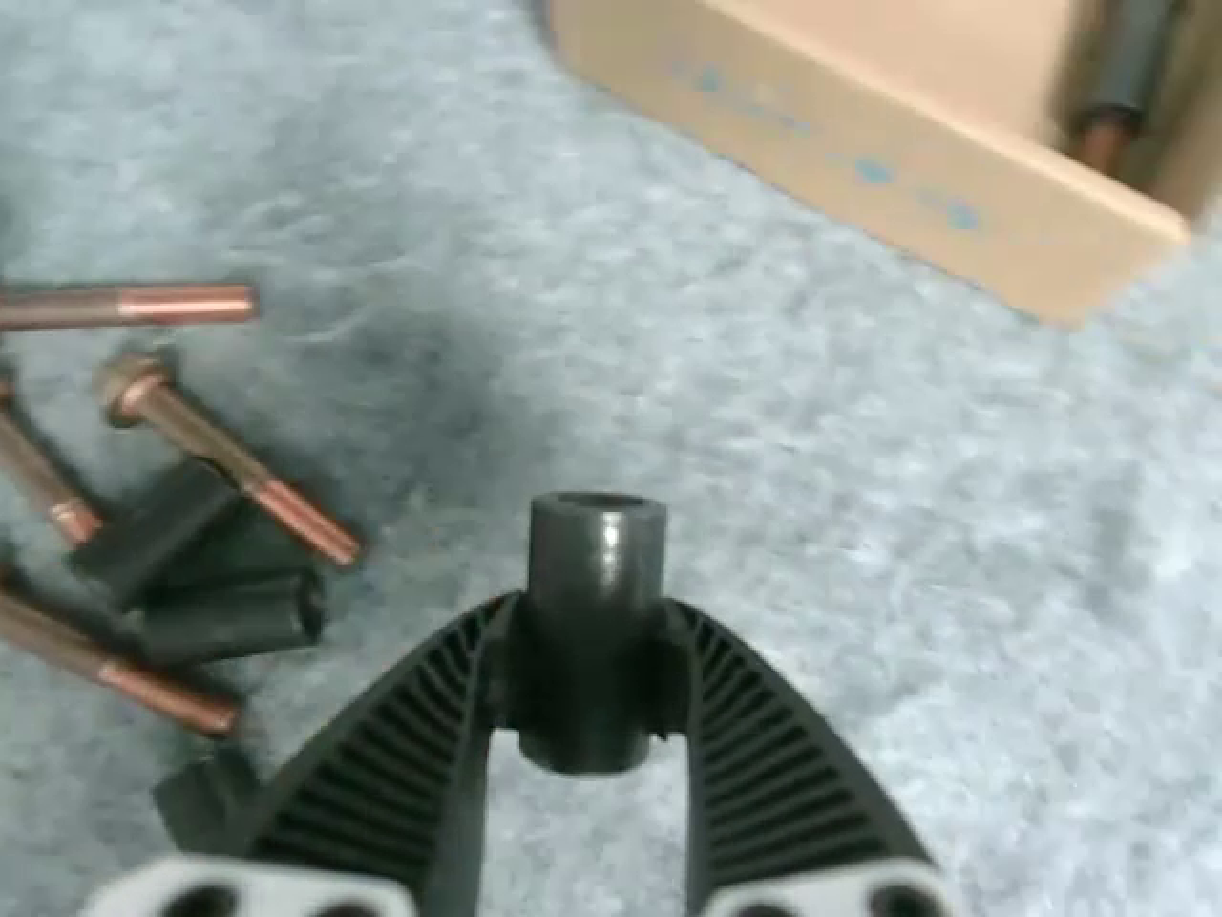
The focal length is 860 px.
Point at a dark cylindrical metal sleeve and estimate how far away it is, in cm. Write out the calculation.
Position in the image: (592, 602)
Opposite edges: (522, 627), (648, 639)
Size in pixels = √((648 − 522)² + (639 − 627)²) = 127 px
Physical size ≈ 1.7 cm
Distance from the camera = focal length × physical size / size in pixels = 860 × 1.7 / 127 = 11.5 cm
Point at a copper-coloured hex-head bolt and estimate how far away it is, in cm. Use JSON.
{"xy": [138, 392], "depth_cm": 20.0}
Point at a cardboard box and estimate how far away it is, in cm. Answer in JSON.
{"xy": [905, 115], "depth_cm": 17.6}
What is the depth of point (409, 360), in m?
0.212
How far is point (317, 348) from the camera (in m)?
0.213
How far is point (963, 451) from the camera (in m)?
0.206
